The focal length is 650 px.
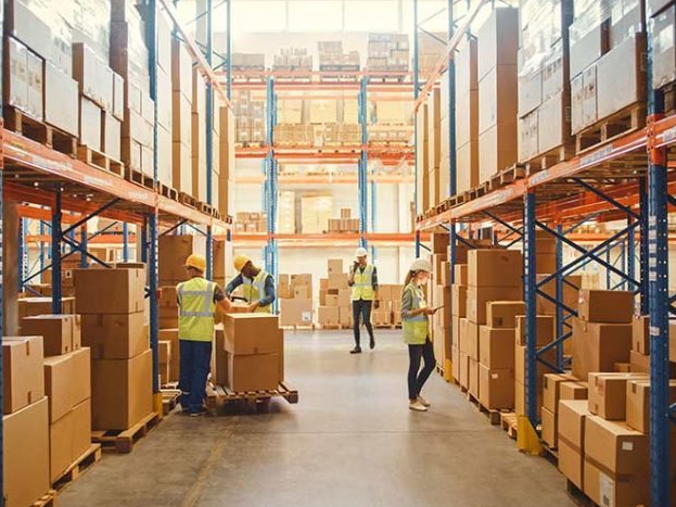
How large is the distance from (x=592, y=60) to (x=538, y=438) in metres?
3.34

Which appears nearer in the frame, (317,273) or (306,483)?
(306,483)

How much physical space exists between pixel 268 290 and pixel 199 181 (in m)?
2.32

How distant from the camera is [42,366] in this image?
15.1 ft

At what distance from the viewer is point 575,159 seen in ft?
16.4

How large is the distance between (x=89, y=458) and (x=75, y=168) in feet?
8.29

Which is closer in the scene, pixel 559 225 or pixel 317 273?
pixel 559 225

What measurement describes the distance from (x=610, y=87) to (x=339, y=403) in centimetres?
510

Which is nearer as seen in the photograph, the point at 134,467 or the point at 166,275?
the point at 134,467

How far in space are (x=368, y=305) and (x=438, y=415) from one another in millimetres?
5404

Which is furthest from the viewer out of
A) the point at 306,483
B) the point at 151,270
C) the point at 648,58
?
the point at 151,270

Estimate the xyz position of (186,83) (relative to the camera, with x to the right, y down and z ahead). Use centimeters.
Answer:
(-209, -234, 897)

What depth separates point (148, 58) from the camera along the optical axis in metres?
7.55

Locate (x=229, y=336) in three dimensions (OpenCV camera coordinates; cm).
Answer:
(-128, 98, 768)

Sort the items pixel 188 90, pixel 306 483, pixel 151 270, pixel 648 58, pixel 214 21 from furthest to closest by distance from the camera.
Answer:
pixel 214 21 > pixel 188 90 > pixel 151 270 > pixel 306 483 > pixel 648 58

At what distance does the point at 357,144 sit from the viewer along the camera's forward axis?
16417 millimetres

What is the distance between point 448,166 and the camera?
961 centimetres

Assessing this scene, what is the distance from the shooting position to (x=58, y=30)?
16.7ft

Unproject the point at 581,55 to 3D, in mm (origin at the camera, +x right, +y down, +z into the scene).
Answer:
(1849, -1503, 5019)

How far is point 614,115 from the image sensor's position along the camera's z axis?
4.44 meters

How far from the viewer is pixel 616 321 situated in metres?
5.42

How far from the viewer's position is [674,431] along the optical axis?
4.10 metres

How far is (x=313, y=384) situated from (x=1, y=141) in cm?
627
